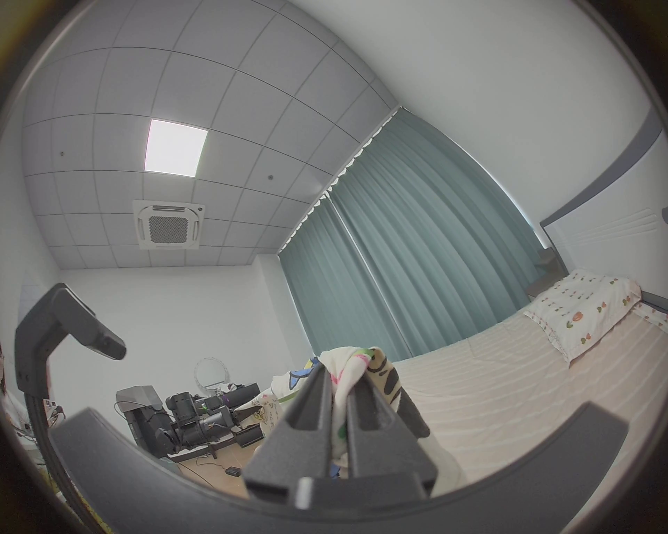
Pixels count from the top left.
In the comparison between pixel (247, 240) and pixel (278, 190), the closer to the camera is pixel (278, 190).
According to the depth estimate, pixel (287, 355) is 2.7 metres from the camera.
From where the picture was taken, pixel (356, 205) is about 2.3 metres away.
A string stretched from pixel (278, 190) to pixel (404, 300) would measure 2.1 metres.
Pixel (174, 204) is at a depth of 1.6 metres.
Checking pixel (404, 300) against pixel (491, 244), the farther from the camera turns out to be pixel (404, 300).
